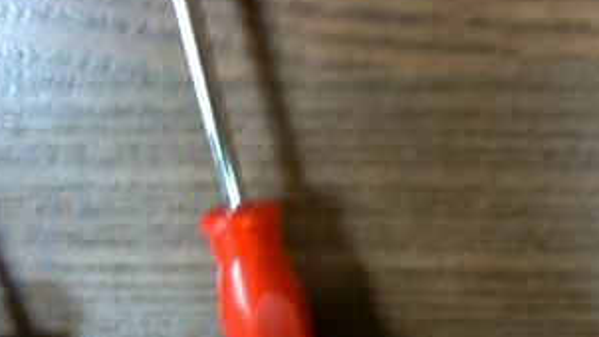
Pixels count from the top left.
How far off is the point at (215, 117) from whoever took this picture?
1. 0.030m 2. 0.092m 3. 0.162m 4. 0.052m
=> 2
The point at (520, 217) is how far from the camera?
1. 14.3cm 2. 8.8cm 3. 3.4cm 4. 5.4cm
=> 2
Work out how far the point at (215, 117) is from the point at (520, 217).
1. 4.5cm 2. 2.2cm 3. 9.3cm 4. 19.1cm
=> 1
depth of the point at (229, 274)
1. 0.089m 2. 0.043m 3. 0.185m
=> 1
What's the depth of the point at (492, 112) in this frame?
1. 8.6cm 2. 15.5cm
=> 1
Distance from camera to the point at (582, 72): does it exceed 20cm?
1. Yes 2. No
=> 2
